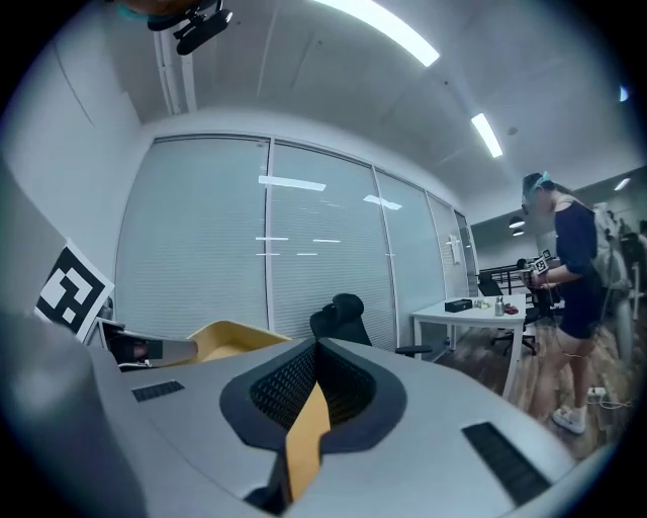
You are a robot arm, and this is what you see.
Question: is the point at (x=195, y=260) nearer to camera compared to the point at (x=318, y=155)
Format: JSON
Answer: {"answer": true}

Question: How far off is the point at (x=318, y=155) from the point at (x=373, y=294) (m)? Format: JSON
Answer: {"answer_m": 1.36}

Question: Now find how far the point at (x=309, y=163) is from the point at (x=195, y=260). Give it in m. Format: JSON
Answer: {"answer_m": 1.17}

